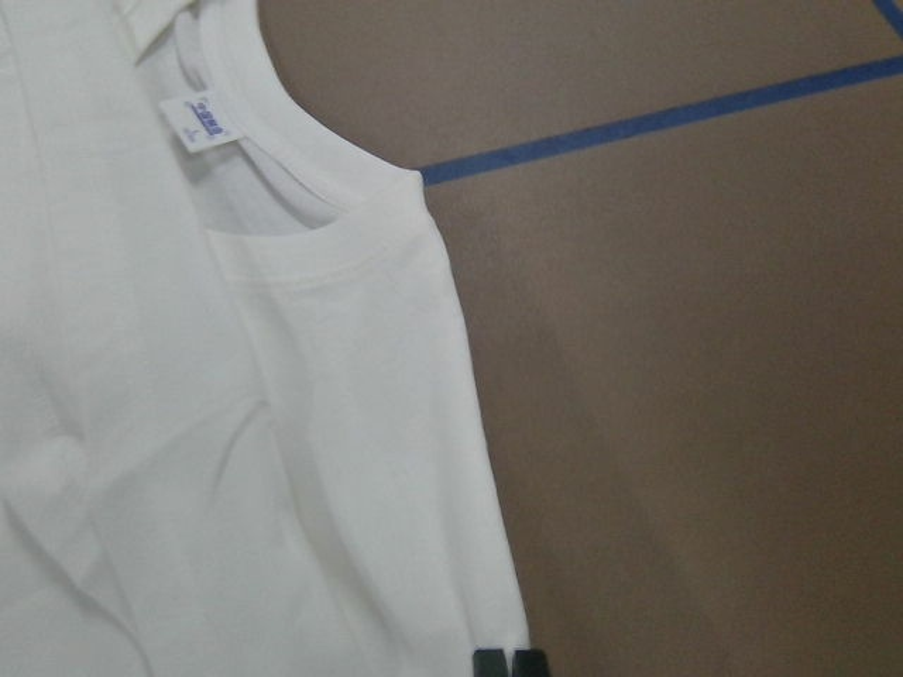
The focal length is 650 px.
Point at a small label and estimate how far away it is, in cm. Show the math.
Pixel: (199, 119)
Opposite edges: (178, 134), (222, 105)
Apparent size = sqrt((222 - 178)^2 + (134 - 105)^2) = 53 px
True size ≈ 2.2 cm
Distance from the camera = focal length * true size / apparent size = 650 * 2.2 / 53 = 27.0 cm
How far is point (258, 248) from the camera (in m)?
0.25
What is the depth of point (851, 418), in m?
0.23
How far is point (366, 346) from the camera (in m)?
0.23
